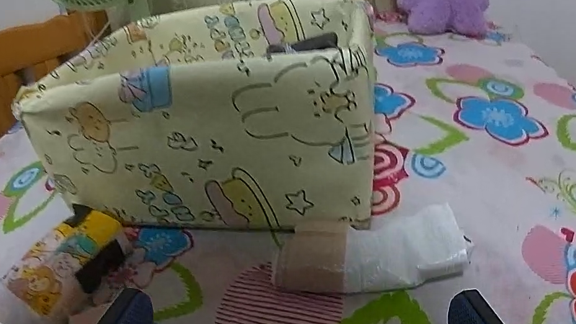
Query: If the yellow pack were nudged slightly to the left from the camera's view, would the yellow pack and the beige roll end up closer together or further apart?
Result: further apart
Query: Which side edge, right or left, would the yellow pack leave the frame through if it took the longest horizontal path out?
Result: right
